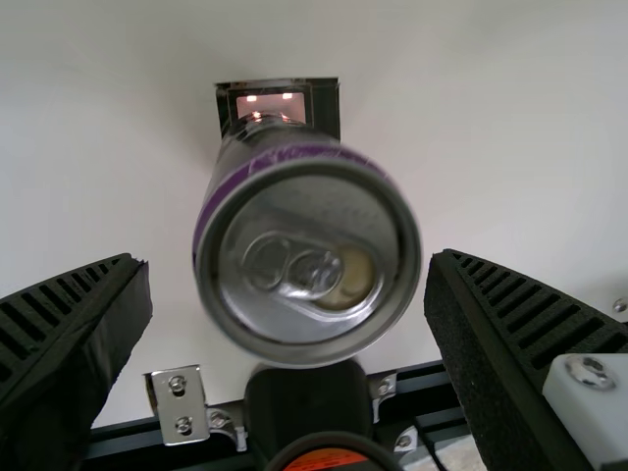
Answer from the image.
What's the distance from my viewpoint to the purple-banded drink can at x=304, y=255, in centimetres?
9.4
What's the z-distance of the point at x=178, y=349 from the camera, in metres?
0.265
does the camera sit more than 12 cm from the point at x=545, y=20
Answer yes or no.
Yes.
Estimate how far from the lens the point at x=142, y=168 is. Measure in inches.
8.6
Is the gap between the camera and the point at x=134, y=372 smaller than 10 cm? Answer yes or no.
No.
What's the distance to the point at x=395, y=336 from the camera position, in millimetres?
296
